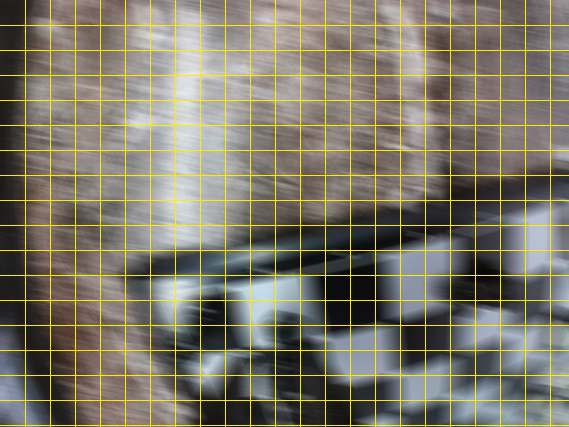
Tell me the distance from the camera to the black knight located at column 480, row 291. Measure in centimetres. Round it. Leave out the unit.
10
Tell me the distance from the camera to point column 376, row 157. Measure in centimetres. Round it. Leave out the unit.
12
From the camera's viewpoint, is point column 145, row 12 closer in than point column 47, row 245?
Yep.
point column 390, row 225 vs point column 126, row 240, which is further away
point column 126, row 240
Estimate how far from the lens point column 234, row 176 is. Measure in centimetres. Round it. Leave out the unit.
13
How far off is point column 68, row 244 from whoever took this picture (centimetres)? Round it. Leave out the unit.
14
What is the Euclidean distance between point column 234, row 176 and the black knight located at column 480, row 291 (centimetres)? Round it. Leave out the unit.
12
